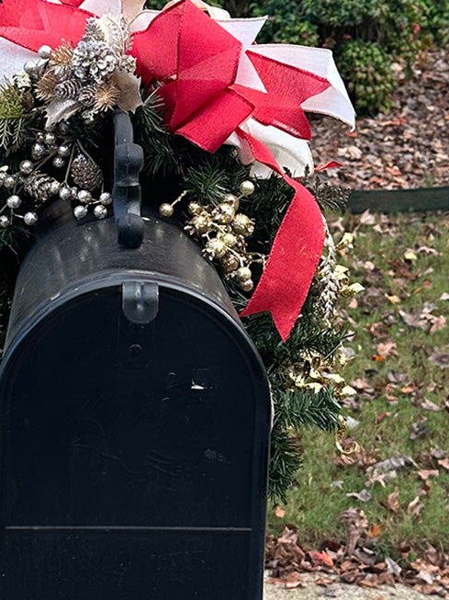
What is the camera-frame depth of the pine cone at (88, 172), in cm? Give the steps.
Opposite edges: (86, 153), (86, 190)
Actual size across the view ≈ 6.0 cm
Size in pixels = 190 - 153 = 37 px
Focal length ≈ 1200 px
Distance = focal length × actual size / size in pixels = 1200 × 6.0 / 37 = 194.6 cm
